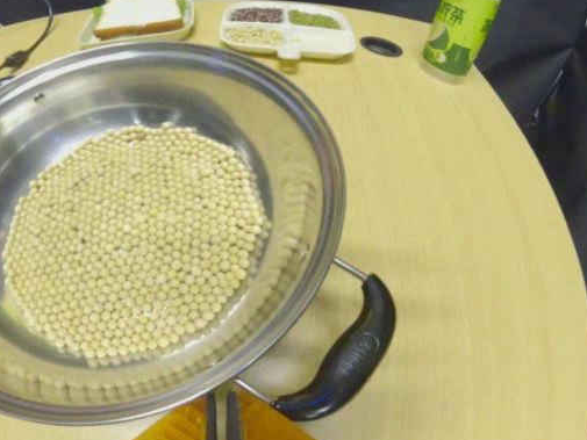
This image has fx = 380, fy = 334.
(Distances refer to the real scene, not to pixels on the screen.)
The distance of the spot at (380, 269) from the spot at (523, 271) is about 13.5 centimetres.
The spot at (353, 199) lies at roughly 28.4 centimetres from the camera.
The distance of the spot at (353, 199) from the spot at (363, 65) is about 22.9 centimetres.
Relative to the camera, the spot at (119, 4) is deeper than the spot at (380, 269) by 14.8 centimetres.
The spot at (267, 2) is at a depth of 46.7 centimetres.
